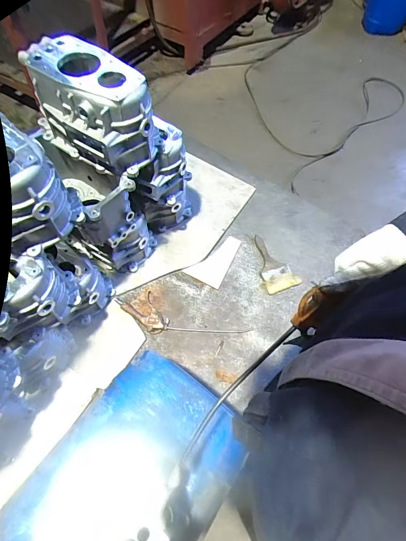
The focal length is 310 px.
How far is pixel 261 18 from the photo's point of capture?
1987 millimetres

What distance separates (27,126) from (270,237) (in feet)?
5.248

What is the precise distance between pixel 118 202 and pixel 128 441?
1.561 ft

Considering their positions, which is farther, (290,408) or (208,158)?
(208,158)

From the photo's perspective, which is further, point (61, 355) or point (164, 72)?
point (164, 72)

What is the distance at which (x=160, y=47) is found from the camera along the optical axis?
1.987 meters

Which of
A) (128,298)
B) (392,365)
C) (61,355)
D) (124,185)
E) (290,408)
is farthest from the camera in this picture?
(128,298)

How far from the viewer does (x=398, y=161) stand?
5.773 ft

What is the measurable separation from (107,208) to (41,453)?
572 mm

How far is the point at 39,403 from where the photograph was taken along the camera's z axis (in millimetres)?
743

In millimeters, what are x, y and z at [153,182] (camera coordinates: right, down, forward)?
(-119, -211, 751)

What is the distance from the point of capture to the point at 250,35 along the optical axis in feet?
6.722

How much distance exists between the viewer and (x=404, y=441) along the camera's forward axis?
0.438ft

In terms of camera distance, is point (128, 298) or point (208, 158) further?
point (208, 158)

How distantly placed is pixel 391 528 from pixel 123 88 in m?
0.665

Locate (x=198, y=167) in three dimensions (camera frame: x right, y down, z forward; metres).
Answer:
(-0.017, -0.361, 1.104)

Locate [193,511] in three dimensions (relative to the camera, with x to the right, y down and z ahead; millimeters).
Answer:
(-14, 377, 489)

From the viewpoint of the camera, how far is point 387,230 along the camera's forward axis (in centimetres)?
33.9

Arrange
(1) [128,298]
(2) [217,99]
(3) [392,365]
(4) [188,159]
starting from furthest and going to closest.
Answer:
1. (2) [217,99]
2. (4) [188,159]
3. (1) [128,298]
4. (3) [392,365]

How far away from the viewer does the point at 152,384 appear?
0.578m

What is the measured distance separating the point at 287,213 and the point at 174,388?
0.723m

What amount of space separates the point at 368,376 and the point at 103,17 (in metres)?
2.252

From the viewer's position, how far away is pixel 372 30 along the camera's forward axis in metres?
2.047
